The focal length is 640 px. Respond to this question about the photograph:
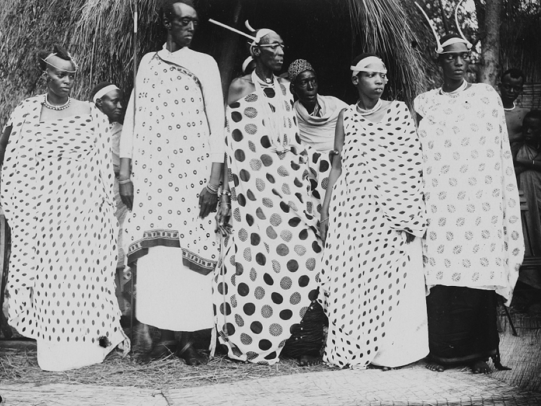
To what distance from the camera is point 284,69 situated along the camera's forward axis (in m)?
4.56

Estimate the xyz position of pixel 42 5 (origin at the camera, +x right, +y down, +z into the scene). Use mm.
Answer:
(-1572, -1359, 4357)

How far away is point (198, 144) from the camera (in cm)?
433

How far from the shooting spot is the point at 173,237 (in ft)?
14.0

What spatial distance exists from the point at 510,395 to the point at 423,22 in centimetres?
261

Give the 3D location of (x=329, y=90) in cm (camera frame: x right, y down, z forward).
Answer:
(41, -80, 455)

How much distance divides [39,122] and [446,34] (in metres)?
2.88

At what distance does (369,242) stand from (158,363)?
1.65 meters

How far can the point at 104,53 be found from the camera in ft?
14.5

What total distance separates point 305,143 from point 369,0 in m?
1.08

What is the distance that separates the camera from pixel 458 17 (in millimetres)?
4558

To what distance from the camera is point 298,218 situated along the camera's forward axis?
4.40 m

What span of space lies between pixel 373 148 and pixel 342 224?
0.56 m

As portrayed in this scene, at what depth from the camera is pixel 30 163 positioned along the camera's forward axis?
4.26 metres

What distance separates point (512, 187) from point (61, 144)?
10.2 feet

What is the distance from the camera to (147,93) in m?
4.31

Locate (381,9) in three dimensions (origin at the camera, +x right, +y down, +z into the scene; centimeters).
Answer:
(77, -134, 447)

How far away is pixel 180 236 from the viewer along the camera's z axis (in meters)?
4.29
